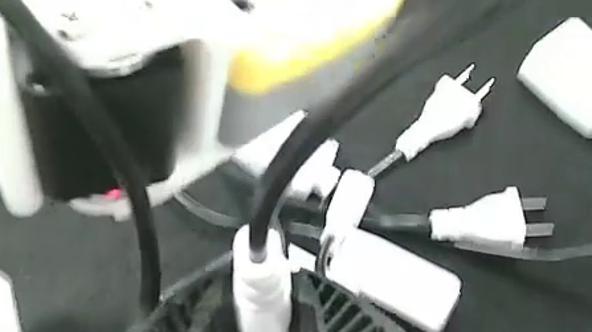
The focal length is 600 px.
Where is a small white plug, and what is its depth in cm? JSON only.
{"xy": [450, 111], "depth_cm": 28.5}
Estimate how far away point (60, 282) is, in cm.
25.8
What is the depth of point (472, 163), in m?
0.280
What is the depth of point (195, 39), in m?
0.092
